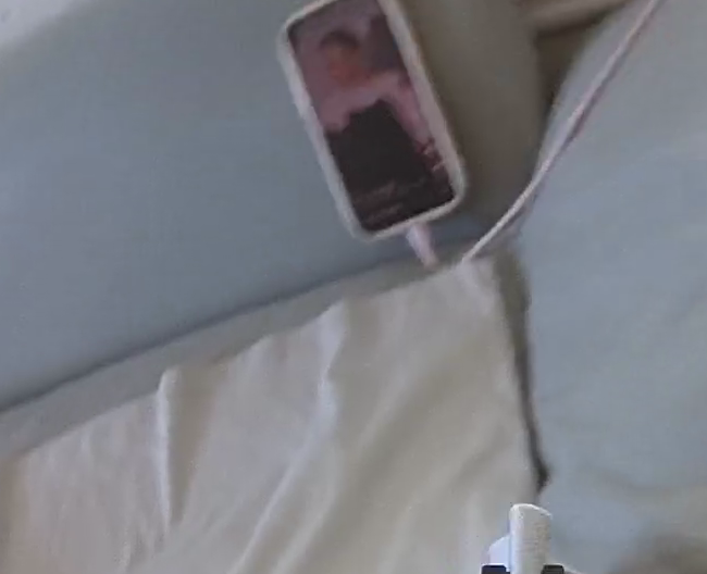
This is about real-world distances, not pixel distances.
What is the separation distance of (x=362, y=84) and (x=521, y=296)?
0.172 m

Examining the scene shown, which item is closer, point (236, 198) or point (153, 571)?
point (153, 571)

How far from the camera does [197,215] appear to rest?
574mm

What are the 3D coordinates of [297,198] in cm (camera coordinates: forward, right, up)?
(54.8, -3.9, 6.0)

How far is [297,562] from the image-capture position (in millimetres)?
357

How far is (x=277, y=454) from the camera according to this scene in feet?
1.404

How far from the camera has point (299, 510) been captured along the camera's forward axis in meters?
0.384

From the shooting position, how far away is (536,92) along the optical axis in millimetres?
510

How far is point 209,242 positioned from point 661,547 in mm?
407

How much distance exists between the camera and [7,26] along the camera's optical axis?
0.670 meters

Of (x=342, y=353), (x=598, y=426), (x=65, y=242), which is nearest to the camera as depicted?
(x=598, y=426)

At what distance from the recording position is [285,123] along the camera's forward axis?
538mm

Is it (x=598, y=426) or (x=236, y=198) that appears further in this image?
(x=236, y=198)

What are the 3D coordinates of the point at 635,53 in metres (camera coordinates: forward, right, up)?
(0.451, 0.161, 0.143)

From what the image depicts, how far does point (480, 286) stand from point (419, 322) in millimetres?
40

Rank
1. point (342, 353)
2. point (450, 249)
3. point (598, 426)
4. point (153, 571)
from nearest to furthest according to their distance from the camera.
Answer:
point (598, 426) → point (153, 571) → point (342, 353) → point (450, 249)

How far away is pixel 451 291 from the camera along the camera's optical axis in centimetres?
46.7

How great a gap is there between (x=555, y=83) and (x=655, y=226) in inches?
7.98

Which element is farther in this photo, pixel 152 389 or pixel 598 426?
pixel 152 389

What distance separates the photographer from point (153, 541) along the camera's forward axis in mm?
424

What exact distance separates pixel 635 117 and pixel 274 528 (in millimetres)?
282

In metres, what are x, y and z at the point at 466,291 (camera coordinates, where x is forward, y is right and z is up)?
(0.462, 0.064, -0.003)

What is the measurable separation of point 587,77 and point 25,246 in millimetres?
443
